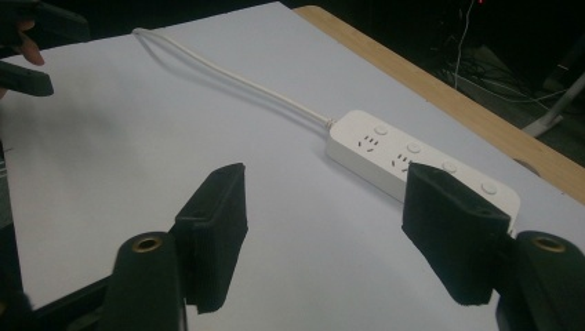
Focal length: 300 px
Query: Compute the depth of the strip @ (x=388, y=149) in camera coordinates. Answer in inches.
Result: 13
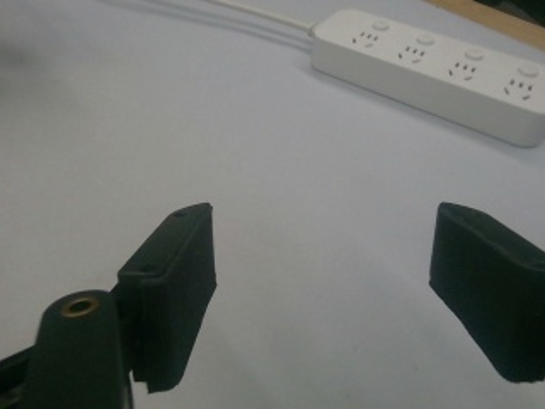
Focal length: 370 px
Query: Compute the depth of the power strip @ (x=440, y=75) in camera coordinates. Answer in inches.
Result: 11
